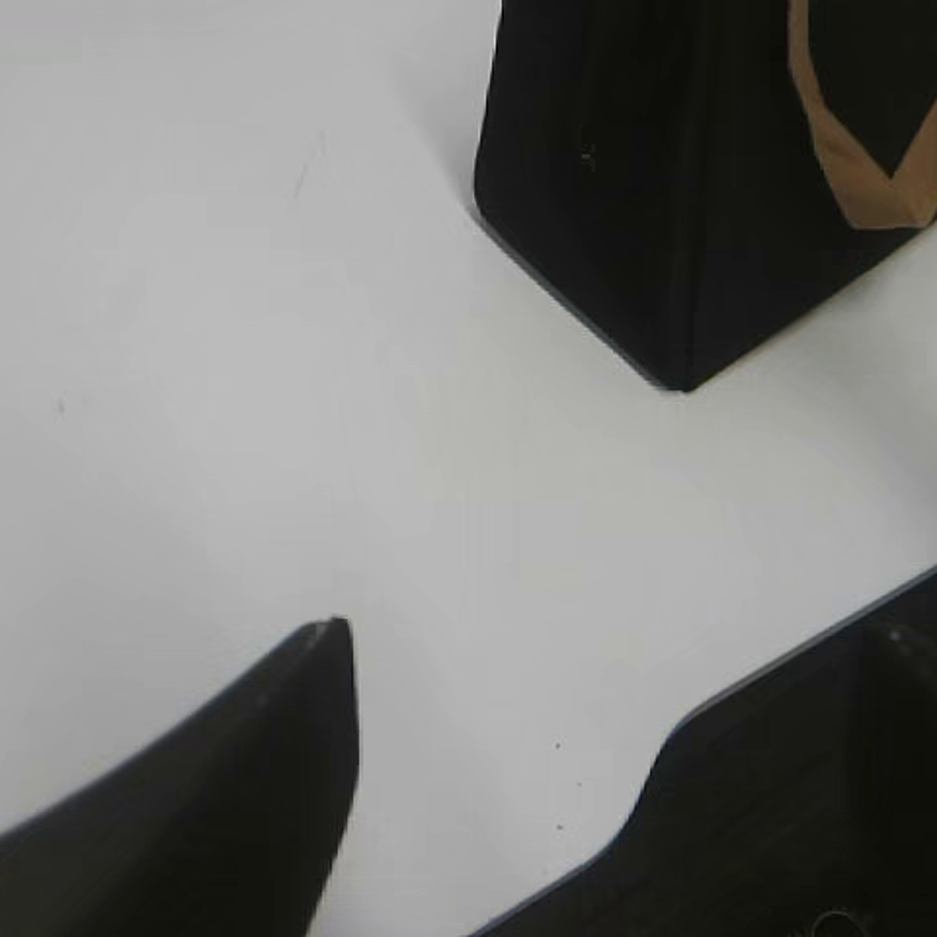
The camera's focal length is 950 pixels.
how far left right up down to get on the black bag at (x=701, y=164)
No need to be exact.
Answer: 4 cm to the right / 4 cm up
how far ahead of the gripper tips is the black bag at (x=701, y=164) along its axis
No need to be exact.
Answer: 26 cm
